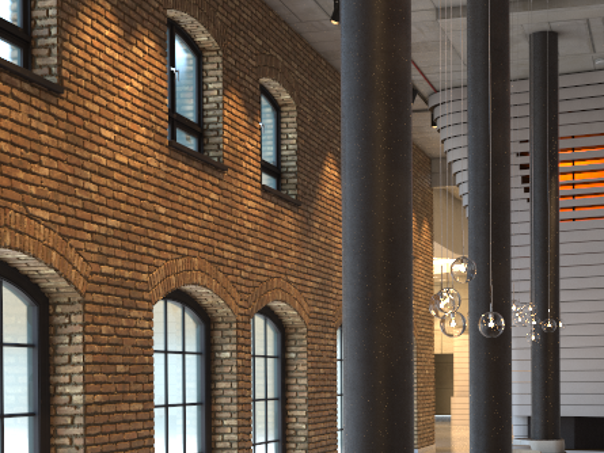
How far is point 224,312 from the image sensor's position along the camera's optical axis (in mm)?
13539

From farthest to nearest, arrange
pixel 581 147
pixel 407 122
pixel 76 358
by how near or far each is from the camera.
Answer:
pixel 581 147
pixel 76 358
pixel 407 122

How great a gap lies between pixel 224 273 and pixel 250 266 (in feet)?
2.97

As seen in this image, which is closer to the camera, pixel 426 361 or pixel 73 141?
pixel 73 141

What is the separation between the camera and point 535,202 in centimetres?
1577

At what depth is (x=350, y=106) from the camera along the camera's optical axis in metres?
6.38

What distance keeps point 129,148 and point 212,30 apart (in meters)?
2.68

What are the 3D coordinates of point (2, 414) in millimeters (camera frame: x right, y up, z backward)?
(-2365, -1474, -9311)

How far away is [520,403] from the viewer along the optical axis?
1899 cm

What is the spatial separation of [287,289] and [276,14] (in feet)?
11.4

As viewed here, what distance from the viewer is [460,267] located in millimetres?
7628

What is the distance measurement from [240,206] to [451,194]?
17.4 m

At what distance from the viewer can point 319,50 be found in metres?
17.3

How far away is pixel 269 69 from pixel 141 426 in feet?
19.0

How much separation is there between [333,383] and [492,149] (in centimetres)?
760

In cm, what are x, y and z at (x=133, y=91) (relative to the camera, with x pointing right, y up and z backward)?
(-154, 122, -1123)

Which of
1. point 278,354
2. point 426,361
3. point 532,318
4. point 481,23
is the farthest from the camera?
point 426,361

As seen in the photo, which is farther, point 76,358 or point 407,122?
point 76,358

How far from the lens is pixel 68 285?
982 cm

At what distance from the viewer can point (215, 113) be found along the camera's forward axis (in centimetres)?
1353

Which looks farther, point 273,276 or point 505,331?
point 273,276

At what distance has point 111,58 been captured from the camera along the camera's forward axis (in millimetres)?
10822

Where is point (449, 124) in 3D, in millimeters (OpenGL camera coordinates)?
(2371, 1613, -19603)
